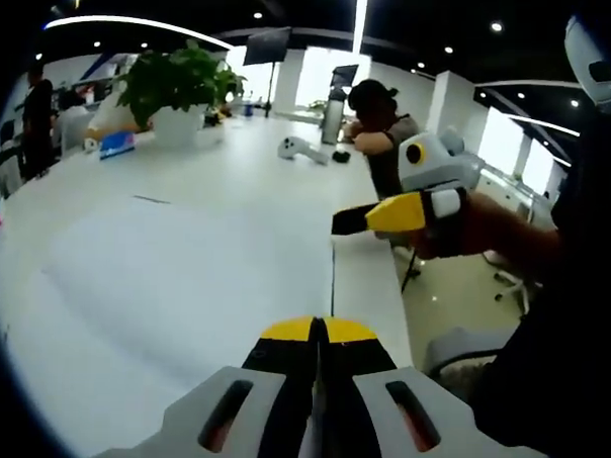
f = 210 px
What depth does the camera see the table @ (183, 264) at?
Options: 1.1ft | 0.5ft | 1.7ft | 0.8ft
0.5ft
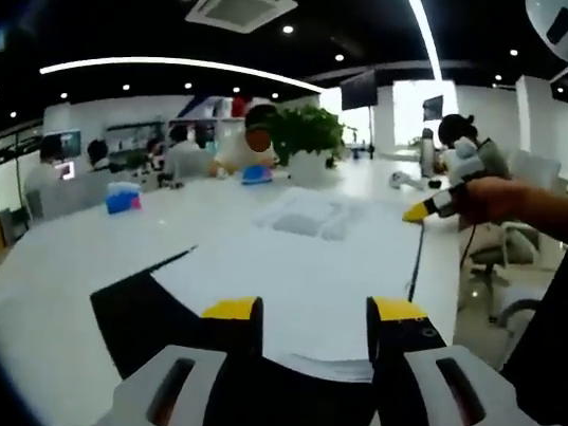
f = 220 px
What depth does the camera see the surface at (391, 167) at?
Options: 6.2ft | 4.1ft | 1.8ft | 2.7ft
4.1ft
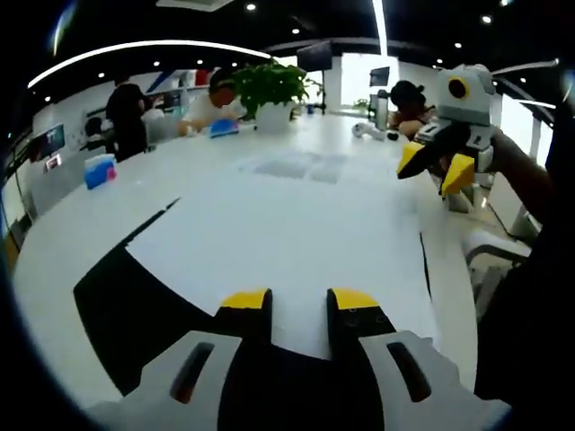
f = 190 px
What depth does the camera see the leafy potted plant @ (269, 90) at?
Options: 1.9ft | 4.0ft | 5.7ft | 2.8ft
1.9ft
